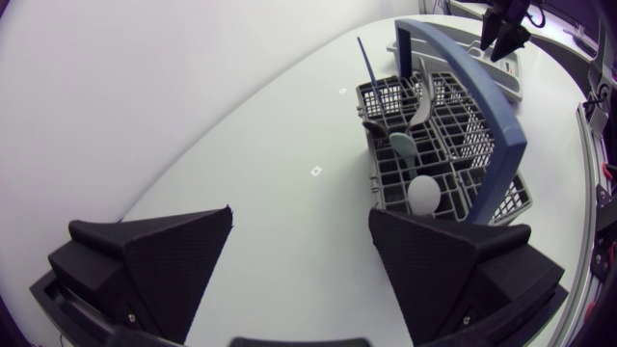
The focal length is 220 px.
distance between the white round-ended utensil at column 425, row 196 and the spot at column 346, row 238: 16.0 centimetres
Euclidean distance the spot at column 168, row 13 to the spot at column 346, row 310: 69.1 centimetres
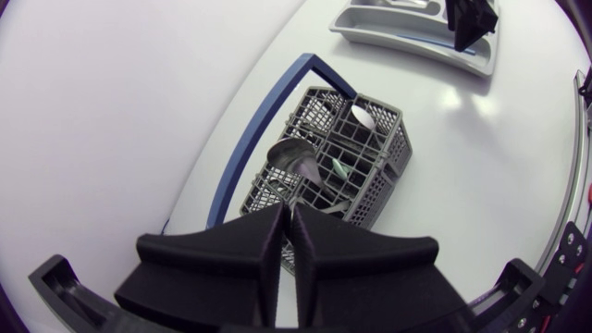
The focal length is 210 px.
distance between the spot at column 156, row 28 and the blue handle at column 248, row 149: 57.9 centimetres
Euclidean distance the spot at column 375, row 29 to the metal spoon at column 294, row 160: 41.1 centimetres
